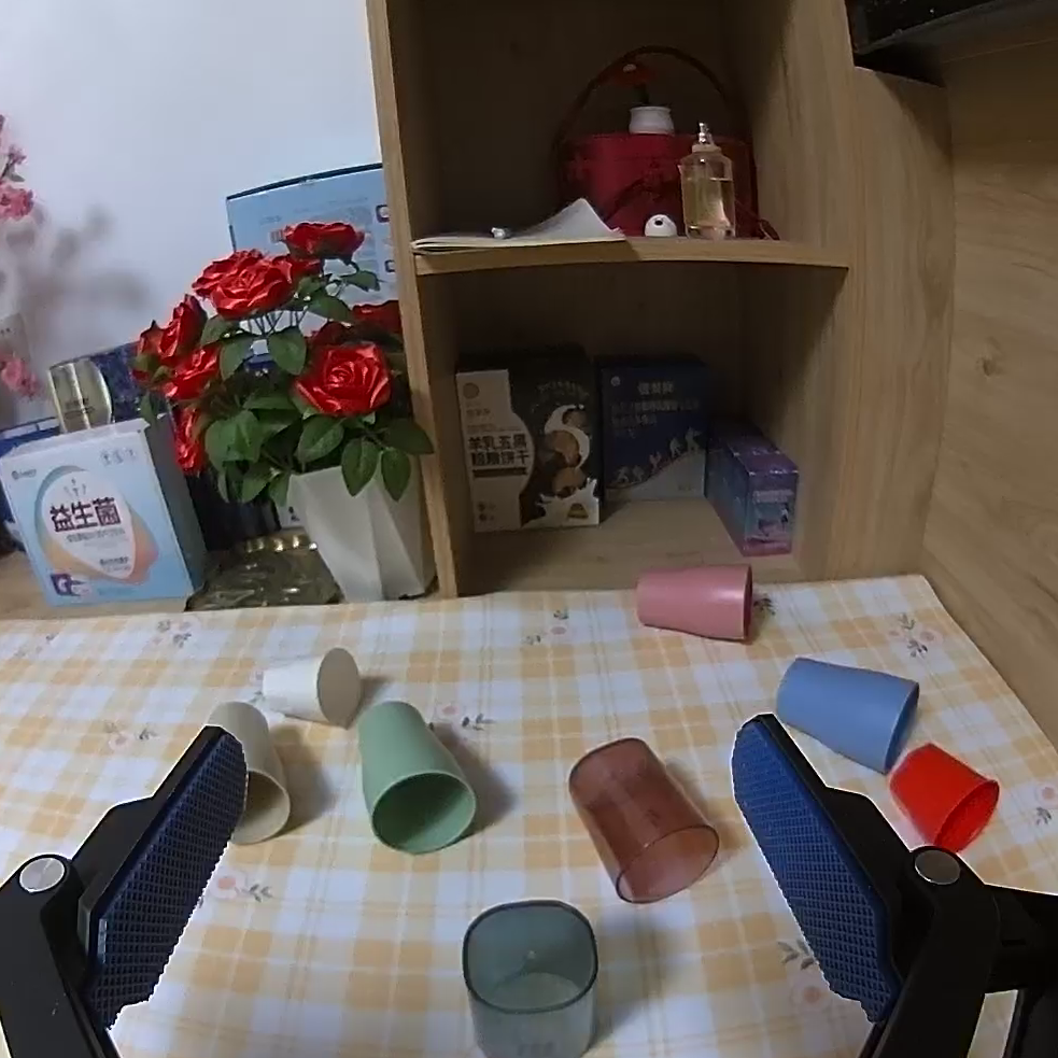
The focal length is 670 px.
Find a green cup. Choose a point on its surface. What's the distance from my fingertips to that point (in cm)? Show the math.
Where the fingertips would meet: pixel (489, 742), depth ~ 12.9 cm
Green cup: pixel (419, 799), depth ~ 46.9 cm
Ahead = object depth - fingertip depth = 46.9 - 12.9 = 34.0 cm
Right of the fingertips ~ -4.9 cm
Down from the fingertips ~ 14.1 cm
Straight-line distance = sqrt(ahead**2 + right**2 + down**2) = sqrt(34.0**2 + (-4.9)**2 + 14.1**2) = 37.1 cm
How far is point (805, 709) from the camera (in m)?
0.466
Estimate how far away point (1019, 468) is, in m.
0.459
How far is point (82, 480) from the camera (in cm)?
76.0
